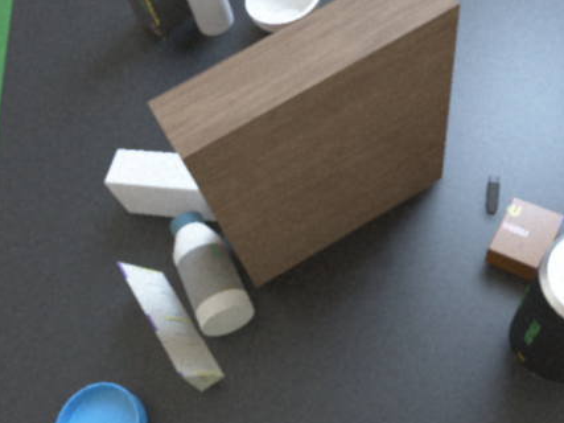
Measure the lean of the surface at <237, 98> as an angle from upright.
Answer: About 90°.
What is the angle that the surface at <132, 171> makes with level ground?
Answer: About 0°.
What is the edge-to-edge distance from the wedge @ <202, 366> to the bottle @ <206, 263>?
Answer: About 1.2 cm.
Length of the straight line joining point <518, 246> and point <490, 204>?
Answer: About 5.5 cm.
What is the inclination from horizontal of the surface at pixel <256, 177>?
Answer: About 90°.
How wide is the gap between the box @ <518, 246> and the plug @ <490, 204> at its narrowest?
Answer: About 0.9 cm.
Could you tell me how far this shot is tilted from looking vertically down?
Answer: About 32°.
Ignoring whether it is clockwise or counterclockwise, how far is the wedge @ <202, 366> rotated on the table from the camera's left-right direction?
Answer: About 57°.
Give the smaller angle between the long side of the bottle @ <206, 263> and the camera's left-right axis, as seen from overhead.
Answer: About 66°.
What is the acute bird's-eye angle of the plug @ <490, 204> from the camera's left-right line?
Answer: About 77°.
